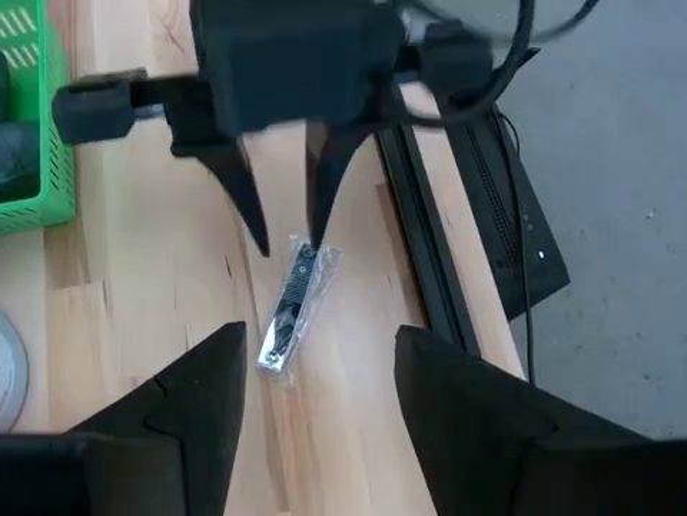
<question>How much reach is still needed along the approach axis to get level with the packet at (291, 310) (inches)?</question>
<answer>5.8 in</answer>
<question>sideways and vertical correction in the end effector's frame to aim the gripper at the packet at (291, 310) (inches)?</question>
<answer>0.1 in left, then 2.6 in down</answer>
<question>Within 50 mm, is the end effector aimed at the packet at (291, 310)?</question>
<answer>no</answer>
